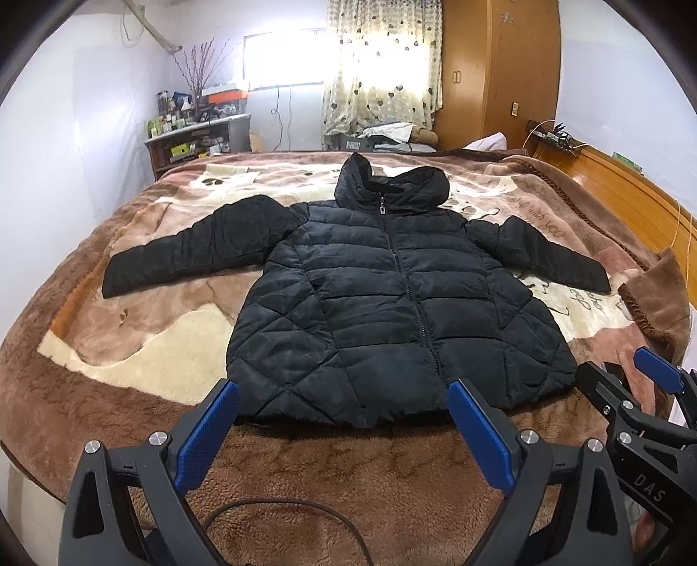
black puffer jacket pixel - (x=383, y=313)
pixel of the brown patterned blanket - (x=130, y=348)
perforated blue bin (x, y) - Not in this picture.
